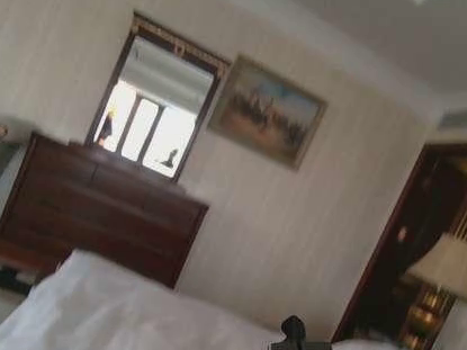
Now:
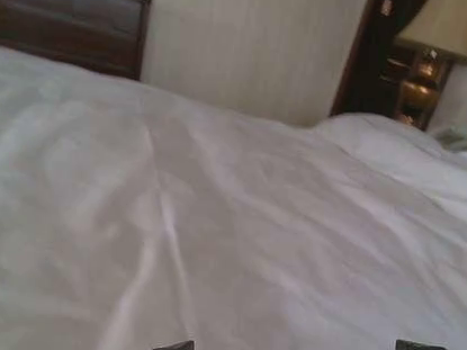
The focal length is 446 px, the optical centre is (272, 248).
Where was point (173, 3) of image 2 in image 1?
[224, 209]
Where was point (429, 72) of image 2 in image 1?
[434, 302]
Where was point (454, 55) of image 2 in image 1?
[455, 293]
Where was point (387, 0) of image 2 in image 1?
[403, 228]
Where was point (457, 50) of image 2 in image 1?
[458, 289]
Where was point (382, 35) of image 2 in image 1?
[395, 257]
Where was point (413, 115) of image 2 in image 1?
[418, 335]
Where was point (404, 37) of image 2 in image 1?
[412, 273]
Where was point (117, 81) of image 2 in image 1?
[178, 299]
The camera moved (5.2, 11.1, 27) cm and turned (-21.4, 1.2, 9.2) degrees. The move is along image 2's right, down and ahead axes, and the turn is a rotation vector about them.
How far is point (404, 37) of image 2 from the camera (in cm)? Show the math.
Match in image 1: (412, 273)
Lens distortion: small
Without the rotation = (412, 273) rotated by (21.4, -1.2, -9.2) degrees = (398, 79)
Shift in y = 79 − 37 = 42 px
Pixels from centre = 79 − 248 = -169 px
Depth = (focal length × move down − pixels from centre × move ahead) / shift = (446 × 11.1 − (-169) × 27) / 42 = (4950.6 − (-4563)) / 42 = 9513.6 / 42 = 226.5 cm
